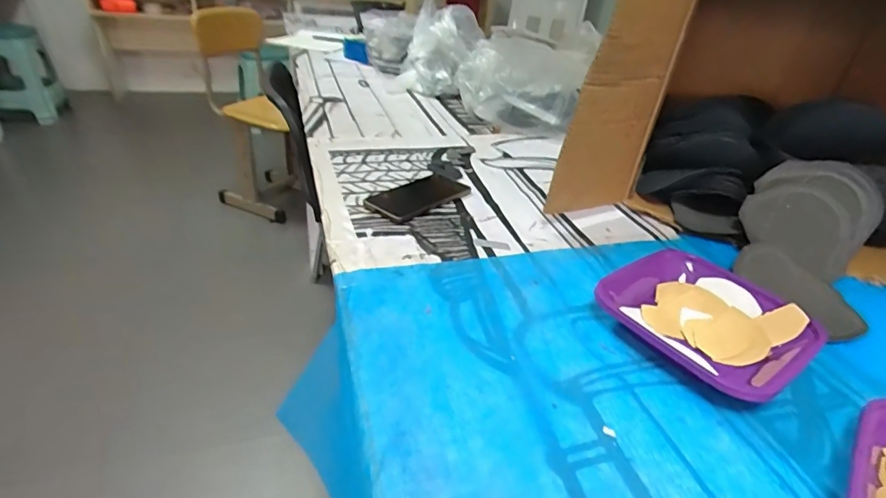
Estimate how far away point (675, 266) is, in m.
0.487
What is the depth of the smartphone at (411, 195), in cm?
71.2
